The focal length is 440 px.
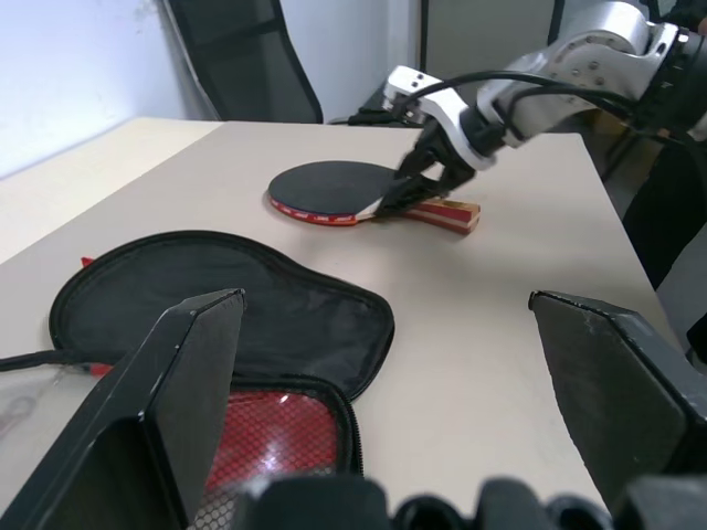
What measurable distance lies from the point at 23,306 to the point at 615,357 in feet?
1.370

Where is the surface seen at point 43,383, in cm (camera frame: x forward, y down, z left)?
(28.4, 7.7, 20.4)

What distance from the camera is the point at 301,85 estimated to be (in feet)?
3.512

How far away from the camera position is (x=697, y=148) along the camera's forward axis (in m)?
0.289

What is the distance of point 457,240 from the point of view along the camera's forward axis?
417 mm

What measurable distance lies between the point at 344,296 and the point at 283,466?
0.148 metres

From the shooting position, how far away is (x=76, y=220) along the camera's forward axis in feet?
1.571

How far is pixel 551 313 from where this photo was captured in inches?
3.72

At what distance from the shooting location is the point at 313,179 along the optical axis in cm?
53.2

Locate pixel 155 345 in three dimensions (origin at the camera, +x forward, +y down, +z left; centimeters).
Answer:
(6.8, 1.2, 3.1)

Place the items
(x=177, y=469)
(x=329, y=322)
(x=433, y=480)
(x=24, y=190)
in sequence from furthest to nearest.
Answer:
(x=24, y=190)
(x=329, y=322)
(x=433, y=480)
(x=177, y=469)

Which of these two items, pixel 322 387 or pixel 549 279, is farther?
pixel 549 279

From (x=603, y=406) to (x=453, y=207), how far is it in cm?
37.4

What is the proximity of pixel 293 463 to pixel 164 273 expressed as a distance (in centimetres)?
21.0

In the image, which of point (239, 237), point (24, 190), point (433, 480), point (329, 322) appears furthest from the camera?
point (24, 190)

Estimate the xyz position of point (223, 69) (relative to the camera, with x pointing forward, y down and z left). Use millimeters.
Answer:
(876, -404, 262)

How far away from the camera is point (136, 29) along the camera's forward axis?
0.761 m

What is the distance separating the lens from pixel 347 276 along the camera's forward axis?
0.377m

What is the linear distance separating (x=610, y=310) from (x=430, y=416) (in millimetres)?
199

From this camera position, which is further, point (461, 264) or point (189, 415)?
point (461, 264)

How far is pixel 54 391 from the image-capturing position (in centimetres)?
27.8

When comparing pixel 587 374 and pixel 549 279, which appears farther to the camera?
pixel 549 279

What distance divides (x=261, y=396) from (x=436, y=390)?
10.9 centimetres
